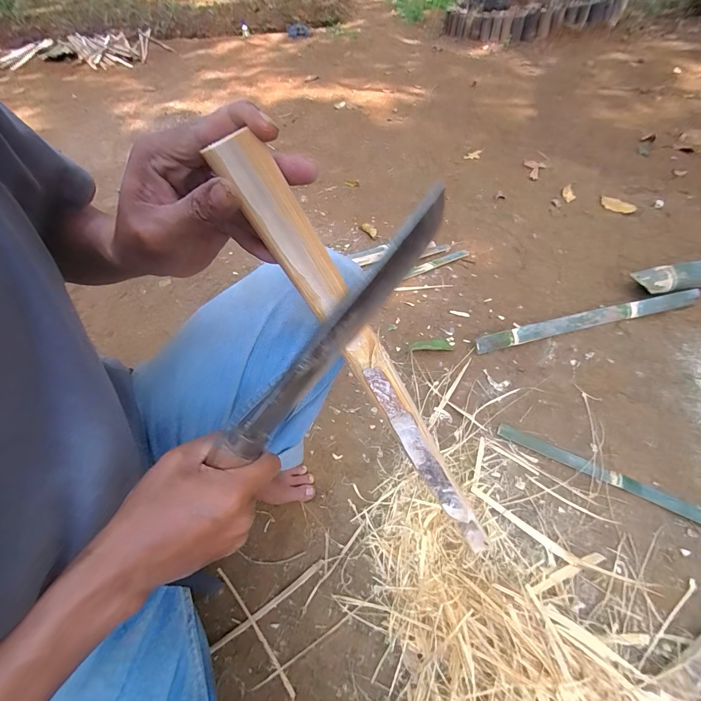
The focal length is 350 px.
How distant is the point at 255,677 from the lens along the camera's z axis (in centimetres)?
49.9

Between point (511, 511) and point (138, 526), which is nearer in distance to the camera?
point (138, 526)

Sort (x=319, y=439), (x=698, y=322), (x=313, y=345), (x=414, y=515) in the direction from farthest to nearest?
(x=698, y=322)
(x=319, y=439)
(x=414, y=515)
(x=313, y=345)

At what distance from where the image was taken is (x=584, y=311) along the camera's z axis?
0.93 m

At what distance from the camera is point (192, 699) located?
34.7cm

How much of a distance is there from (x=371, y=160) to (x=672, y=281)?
1.30 m

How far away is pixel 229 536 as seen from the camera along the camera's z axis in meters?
0.24

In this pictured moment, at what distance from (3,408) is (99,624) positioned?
14.8 cm

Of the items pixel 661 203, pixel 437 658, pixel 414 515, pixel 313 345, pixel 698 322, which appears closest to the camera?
pixel 313 345

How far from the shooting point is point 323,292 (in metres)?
0.24

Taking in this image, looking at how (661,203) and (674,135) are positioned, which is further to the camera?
(674,135)

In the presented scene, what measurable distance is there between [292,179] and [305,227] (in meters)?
0.03

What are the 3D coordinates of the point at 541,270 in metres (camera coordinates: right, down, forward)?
(0.610, -0.255, 1.103)

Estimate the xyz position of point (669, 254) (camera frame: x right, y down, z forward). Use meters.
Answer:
(1.039, -0.312, 1.125)

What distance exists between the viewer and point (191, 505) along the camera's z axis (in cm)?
22.8

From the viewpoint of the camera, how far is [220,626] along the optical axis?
54.1cm

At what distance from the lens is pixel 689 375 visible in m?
0.83

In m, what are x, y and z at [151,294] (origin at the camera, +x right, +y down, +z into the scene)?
(-0.601, -0.170, 1.042)

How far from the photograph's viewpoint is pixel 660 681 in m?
0.47

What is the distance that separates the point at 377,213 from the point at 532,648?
1.31 meters

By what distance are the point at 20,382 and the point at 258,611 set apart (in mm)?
510

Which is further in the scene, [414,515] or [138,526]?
[414,515]

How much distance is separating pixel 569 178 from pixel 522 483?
1.43 meters
